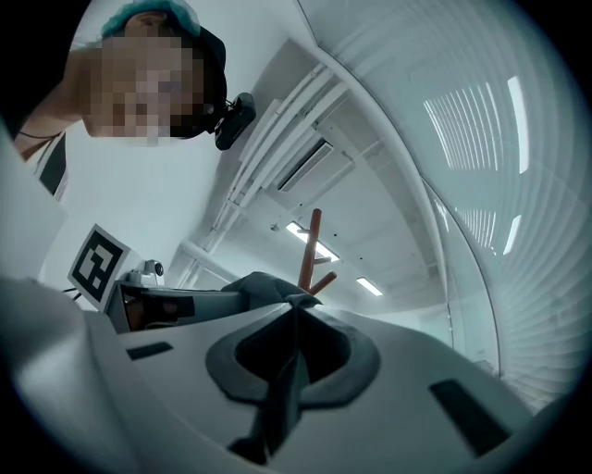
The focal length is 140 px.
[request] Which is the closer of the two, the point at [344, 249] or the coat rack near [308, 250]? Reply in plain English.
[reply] The closer one is the coat rack near [308, 250].
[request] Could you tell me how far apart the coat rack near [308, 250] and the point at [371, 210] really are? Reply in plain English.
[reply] Close to 2.16 meters.
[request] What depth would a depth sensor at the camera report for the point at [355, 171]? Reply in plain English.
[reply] That's 1.75 meters.
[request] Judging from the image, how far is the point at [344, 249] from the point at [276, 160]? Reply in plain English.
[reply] Looks like 2.32 meters.
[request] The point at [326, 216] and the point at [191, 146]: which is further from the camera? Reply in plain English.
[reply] The point at [326, 216] lies farther out.
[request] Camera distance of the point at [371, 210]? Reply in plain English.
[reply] I'd say 2.13 meters.
